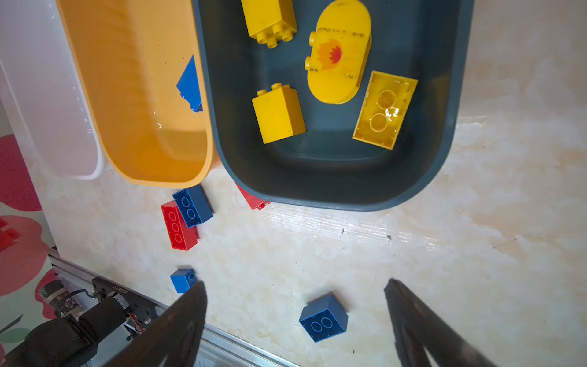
wrist-cam end effector alignment to the yellow brick at (270, 17) - 1.8 cm left, 11.8 cm up.
the yellow lego at (390, 89) position wrt fingertips - 7.1 cm right, 7.2 cm up, 9.8 cm forward.
axial distance tip to the blue brick at (325, 317) - 7.8 cm.
tool-frame planar gripper move to the blue brick at (325, 317) - 3.4 cm right, 15.2 cm down.
